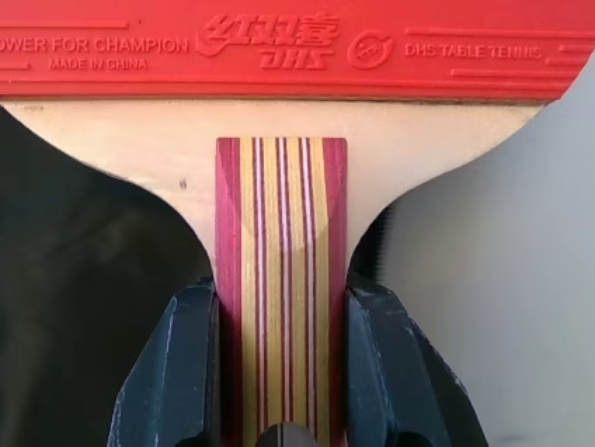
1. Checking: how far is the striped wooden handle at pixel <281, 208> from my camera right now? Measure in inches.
4.3
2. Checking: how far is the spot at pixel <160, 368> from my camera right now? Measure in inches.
3.4
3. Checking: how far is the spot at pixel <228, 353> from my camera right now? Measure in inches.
4.2
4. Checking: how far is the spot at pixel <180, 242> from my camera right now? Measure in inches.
6.3
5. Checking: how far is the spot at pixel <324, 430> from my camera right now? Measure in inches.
4.2
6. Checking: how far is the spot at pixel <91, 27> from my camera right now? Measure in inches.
4.1
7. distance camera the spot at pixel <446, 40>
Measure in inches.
4.5
